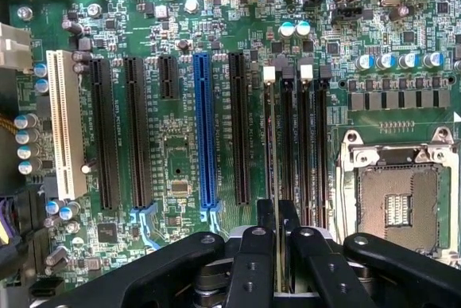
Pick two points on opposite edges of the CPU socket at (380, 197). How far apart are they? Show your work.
True size: about 7.8 cm
Edge pixels: (334, 198), (458, 196)
Apparent size = sqrt((458 - 334)^2 + (198 - 196)^2) = 124 px
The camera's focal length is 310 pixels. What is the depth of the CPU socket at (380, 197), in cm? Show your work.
Distance from the camera = focal length * true size / apparent size = 310 * 7.8 / 124 = 19.5 cm
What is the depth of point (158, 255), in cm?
9.3
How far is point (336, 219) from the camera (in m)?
0.194
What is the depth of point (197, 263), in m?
0.096
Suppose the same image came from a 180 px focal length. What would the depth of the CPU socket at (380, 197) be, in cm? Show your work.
Distance from the camera = focal length * true size / apparent size = 180 * 7.8 / 124 = 11.3 cm
